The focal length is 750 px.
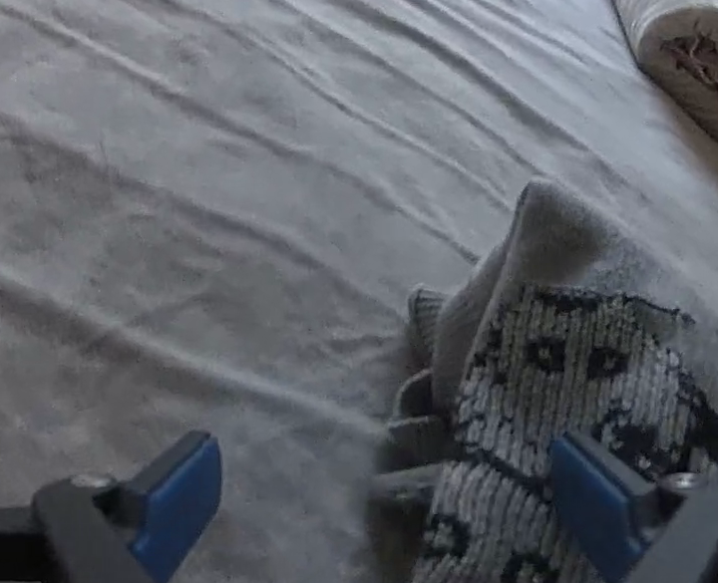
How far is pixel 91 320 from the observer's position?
0.619 feet

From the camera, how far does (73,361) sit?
0.586 ft

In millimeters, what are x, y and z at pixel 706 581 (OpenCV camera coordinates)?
(38, 32, 71)

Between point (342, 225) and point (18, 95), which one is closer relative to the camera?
point (18, 95)

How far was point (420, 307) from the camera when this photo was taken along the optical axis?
0.264 m

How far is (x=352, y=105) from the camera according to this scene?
1.086 feet

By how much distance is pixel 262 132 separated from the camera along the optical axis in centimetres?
27.8

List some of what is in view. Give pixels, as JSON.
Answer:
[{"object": "grey knitted garment", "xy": [554, 366]}, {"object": "grey patterned sweater", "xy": [554, 416]}]

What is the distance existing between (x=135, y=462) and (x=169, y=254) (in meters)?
0.069

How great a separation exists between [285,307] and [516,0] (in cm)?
46.8

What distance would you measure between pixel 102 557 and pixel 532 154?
38.0 centimetres

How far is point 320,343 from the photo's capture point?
0.762 ft

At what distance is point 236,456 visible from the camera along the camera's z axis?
0.191m

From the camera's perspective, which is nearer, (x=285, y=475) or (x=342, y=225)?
(x=285, y=475)

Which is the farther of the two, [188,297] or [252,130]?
[252,130]

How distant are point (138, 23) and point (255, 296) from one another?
0.132 metres

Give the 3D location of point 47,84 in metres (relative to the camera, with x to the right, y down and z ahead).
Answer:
(-0.105, -0.068, 0.227)

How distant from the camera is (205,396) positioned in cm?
19.7
